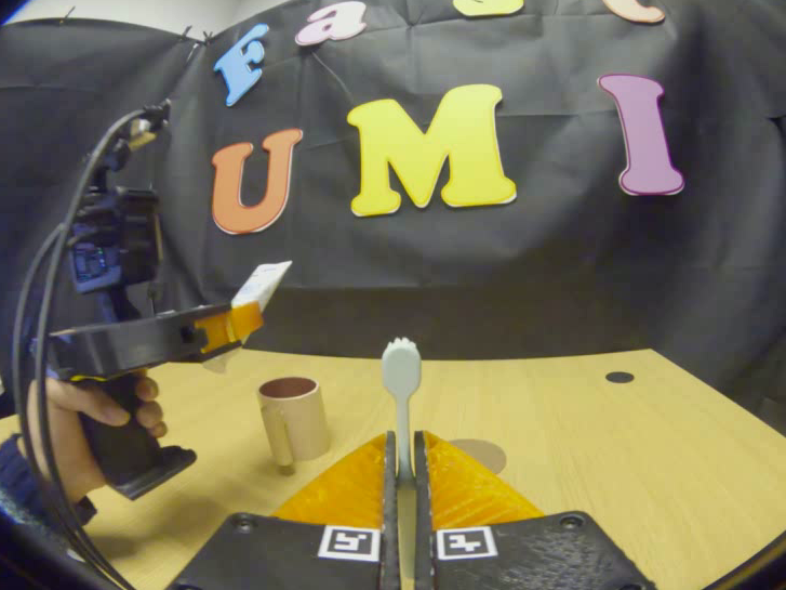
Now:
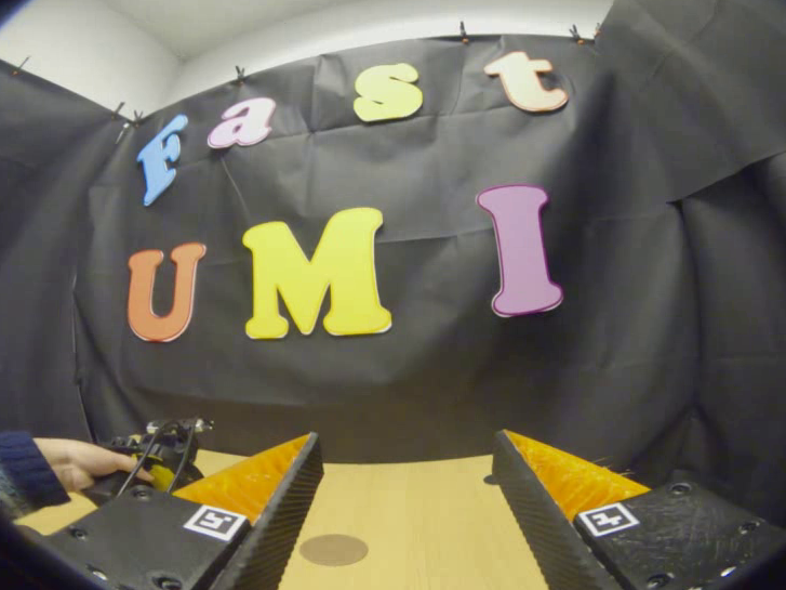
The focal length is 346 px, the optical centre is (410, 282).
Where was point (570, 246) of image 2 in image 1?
[685, 140]
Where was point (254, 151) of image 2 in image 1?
[350, 43]
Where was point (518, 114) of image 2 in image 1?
[620, 21]
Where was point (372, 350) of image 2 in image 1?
[495, 222]
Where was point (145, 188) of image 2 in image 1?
[227, 91]
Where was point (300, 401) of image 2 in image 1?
[413, 281]
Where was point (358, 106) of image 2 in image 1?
[458, 3]
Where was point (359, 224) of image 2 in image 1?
[477, 98]
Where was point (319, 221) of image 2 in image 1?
[432, 97]
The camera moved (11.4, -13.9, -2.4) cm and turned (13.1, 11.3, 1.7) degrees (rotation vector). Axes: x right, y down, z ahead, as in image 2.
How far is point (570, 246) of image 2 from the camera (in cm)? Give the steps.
Match in image 1: (685, 140)
Lens distortion: too large to triangulate
Depth ~ 68.6 cm
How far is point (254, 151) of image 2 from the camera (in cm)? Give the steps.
Match in image 1: (350, 43)
Lens distortion: too large to triangulate
Depth ~ 88.8 cm
